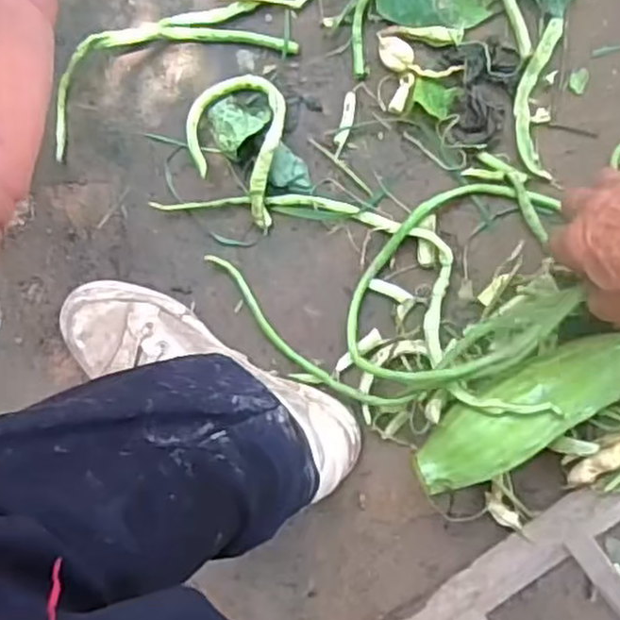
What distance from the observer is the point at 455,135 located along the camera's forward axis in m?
0.521

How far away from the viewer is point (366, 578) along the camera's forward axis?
0.603 meters

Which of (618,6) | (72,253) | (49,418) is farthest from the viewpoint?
(72,253)

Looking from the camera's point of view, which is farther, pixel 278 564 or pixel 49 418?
pixel 278 564

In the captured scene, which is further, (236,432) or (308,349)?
(308,349)

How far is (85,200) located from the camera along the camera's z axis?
57.1cm

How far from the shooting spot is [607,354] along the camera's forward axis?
1.668ft

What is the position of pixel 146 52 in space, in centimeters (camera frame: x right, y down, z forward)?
(-12.0, -18.9, 53.4)

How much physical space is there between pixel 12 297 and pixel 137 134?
0.550 feet

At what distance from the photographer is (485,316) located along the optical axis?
544mm

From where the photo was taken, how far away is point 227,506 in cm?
41.3

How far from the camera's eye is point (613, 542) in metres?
0.579

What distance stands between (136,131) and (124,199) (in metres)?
0.054

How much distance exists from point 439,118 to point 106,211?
26.2 centimetres

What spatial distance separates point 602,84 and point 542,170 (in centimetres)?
7.3

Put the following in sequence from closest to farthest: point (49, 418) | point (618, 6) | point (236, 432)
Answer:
point (49, 418)
point (236, 432)
point (618, 6)

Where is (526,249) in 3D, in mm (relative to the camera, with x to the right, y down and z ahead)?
(157, -44, 542)

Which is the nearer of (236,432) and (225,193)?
(236,432)

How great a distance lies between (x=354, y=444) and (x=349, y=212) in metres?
0.172

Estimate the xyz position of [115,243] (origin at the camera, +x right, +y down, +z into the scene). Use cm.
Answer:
(-15.3, -5.2, 57.8)

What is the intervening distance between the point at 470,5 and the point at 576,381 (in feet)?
0.883

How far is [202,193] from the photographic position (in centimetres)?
56.3

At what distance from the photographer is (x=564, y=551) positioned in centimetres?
56.2
